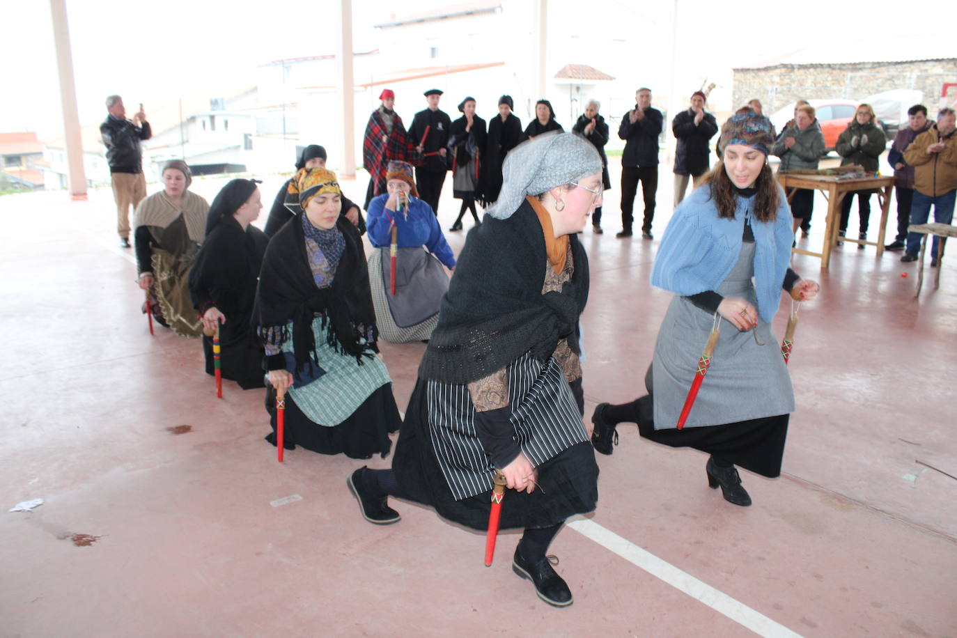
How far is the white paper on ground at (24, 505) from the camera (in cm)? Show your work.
Opposite edges: (9, 510), (44, 502)
True size ≈ 14.6 cm
Size in the image = √((44 - 9)² + (510 - 502)²) = 36 px
Focal length ≈ 760 px
Depth = focal length × true size / size in the image = 760 × 14.6 / 36 = 308.2 cm
